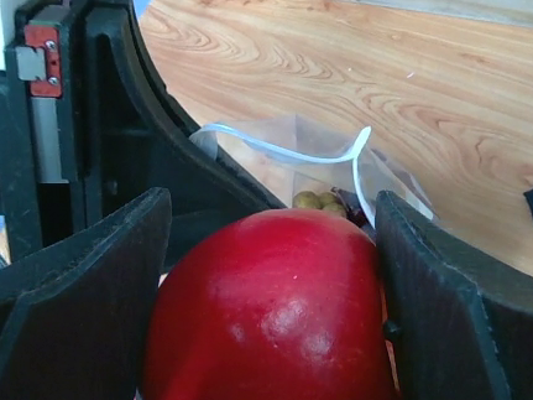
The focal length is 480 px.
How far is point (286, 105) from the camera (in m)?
0.507
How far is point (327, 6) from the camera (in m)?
0.535
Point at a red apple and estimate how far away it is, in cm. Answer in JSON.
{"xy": [267, 348], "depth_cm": 10.0}
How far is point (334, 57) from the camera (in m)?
0.504
